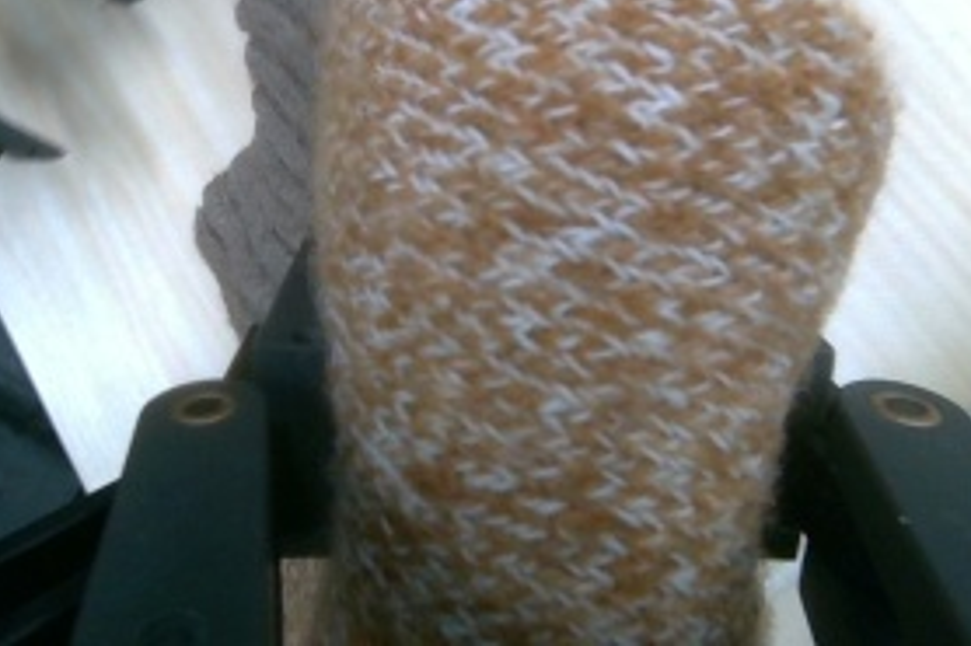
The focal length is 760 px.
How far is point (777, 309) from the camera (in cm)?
6.7
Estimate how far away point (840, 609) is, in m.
0.070
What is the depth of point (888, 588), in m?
0.058
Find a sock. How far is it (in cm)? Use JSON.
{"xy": [588, 242], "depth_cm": 6.4}
